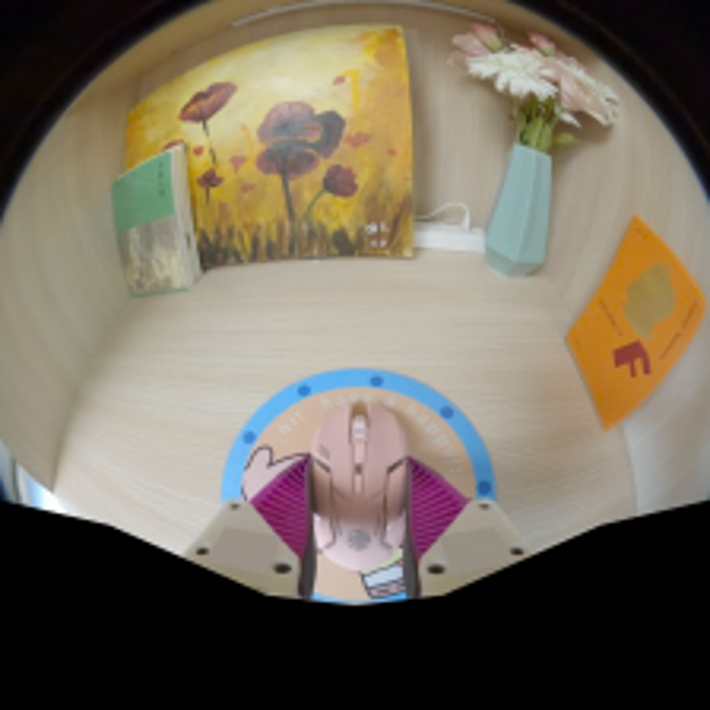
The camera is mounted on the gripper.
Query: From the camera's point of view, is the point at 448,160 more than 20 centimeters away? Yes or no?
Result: yes
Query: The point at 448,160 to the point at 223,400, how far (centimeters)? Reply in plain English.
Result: A straight line from the point at 448,160 to the point at 223,400 would be 45.2 centimeters long.
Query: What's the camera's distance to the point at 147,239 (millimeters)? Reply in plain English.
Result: The range from the camera to the point at 147,239 is 318 millimeters.
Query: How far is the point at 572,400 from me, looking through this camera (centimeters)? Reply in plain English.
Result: The camera sees the point at 572,400 at a depth of 22.0 centimeters.
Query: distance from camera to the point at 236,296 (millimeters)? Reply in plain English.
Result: In camera coordinates, the point at 236,296 has a depth of 350 millimeters.
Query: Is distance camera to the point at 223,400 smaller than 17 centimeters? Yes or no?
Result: no
